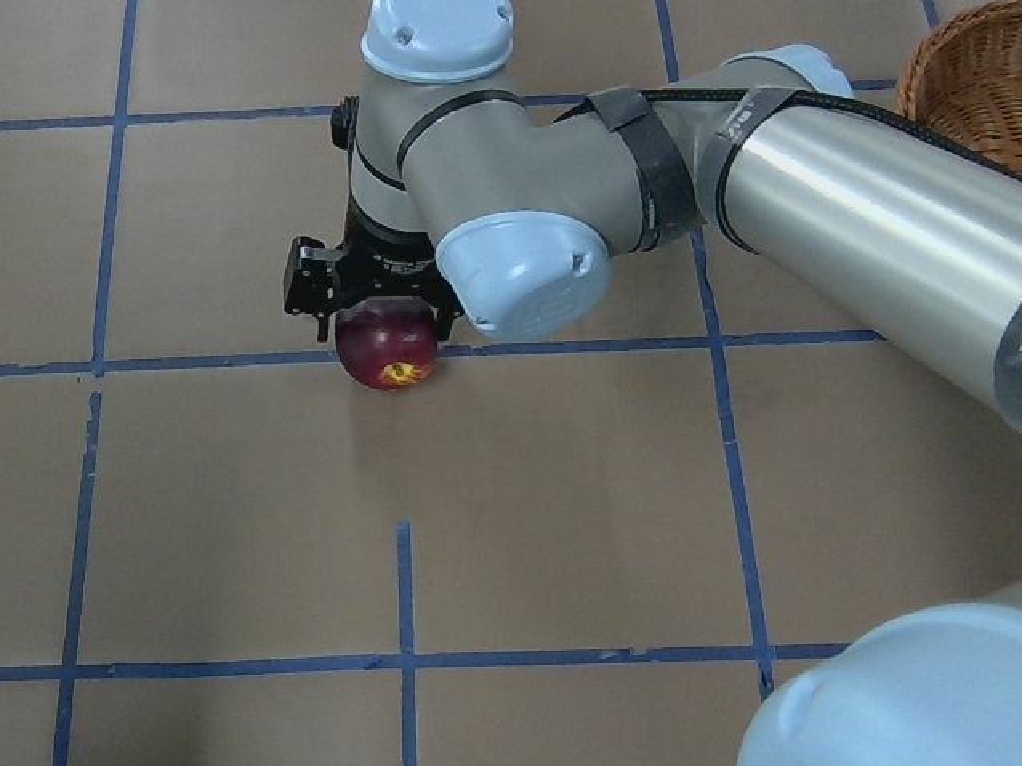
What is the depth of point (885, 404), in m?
0.843
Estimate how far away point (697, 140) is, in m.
0.544
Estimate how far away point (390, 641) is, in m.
0.792
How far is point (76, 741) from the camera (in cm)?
77.3
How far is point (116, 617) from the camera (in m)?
0.807
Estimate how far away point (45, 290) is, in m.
0.927
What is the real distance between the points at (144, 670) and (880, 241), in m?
0.574
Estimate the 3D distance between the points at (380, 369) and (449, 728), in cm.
25.9
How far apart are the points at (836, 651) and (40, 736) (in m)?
0.554
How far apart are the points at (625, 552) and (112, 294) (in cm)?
45.6
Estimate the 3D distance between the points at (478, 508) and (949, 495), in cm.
34.1
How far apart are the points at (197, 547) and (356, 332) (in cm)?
19.8
